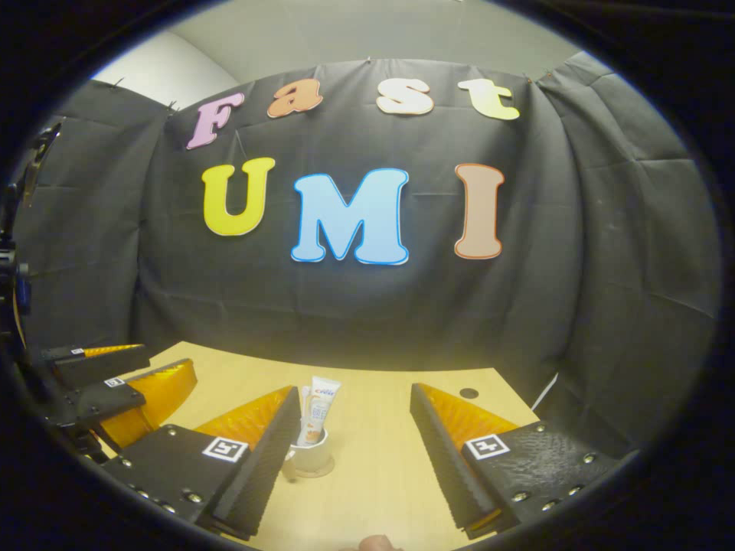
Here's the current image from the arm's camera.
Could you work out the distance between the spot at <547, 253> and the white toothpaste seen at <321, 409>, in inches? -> 29.5
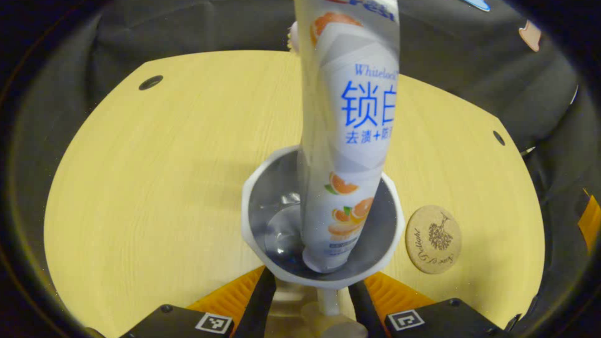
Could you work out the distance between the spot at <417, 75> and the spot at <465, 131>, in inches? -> 8.6
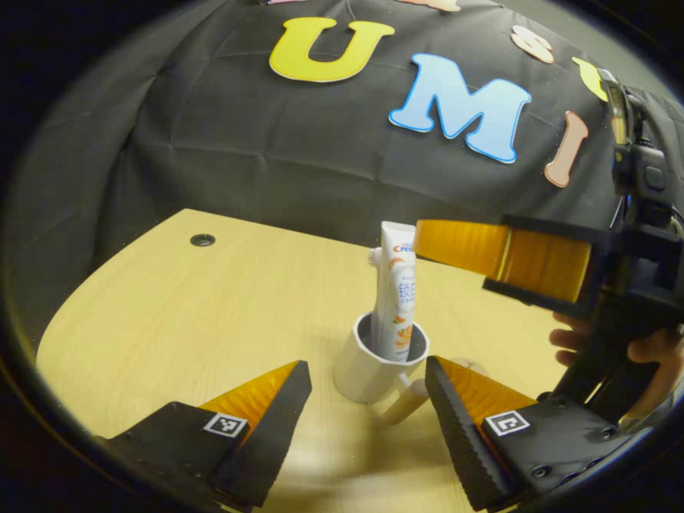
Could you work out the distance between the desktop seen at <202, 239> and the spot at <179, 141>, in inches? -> 16.1
